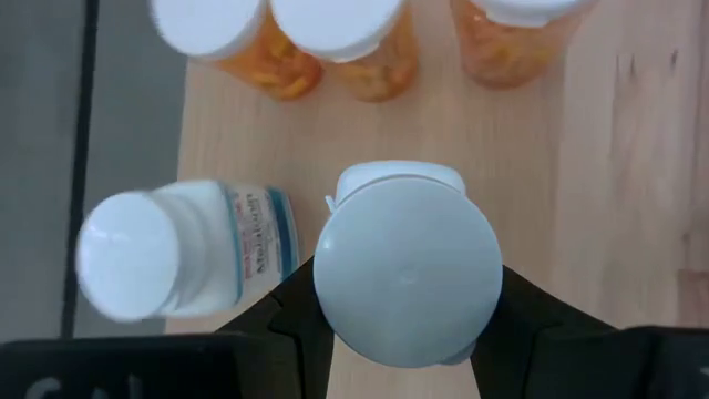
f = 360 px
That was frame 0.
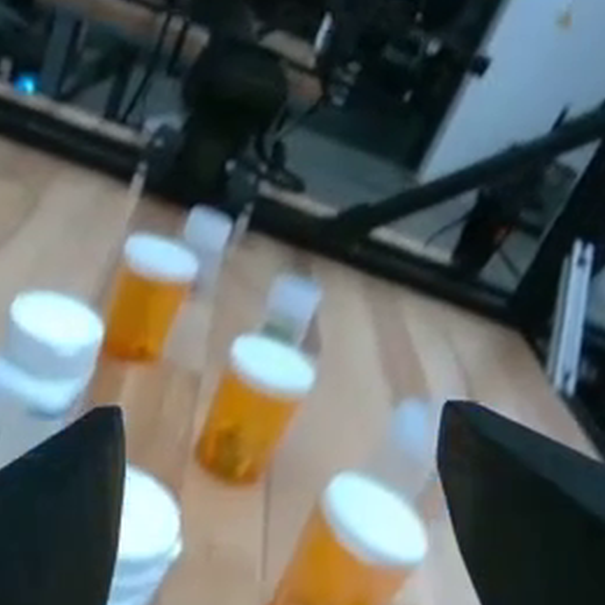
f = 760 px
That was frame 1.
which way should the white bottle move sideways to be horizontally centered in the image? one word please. Right.
